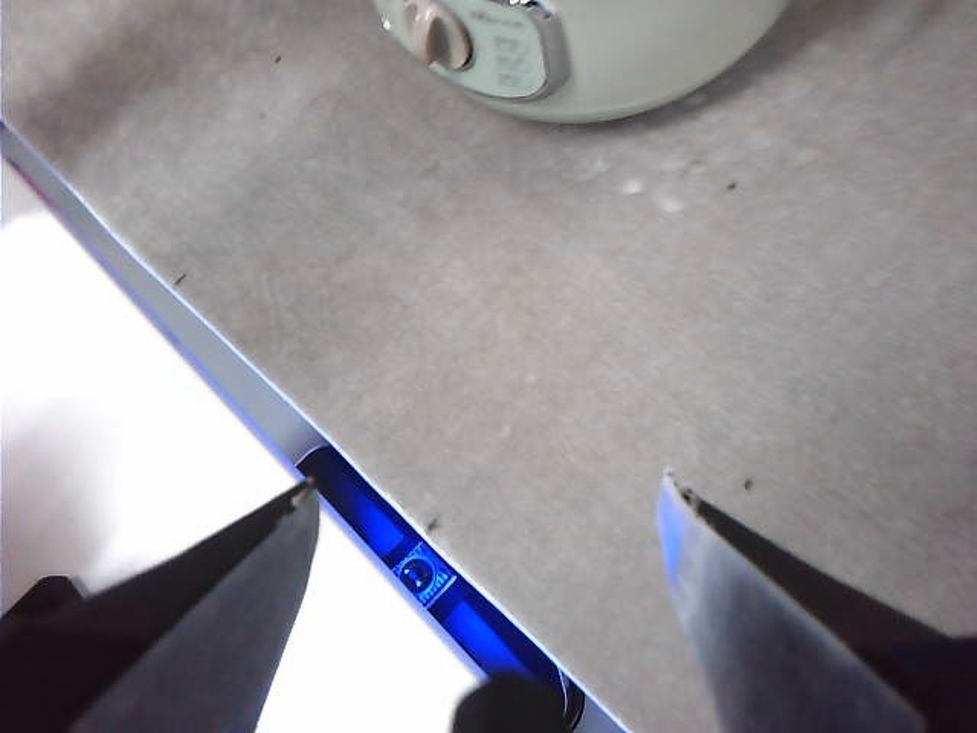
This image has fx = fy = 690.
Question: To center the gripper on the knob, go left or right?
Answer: Left

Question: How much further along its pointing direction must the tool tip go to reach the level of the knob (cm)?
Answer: 24.3 centimeters

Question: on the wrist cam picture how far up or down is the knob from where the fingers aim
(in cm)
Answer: 9.8 centimeters up

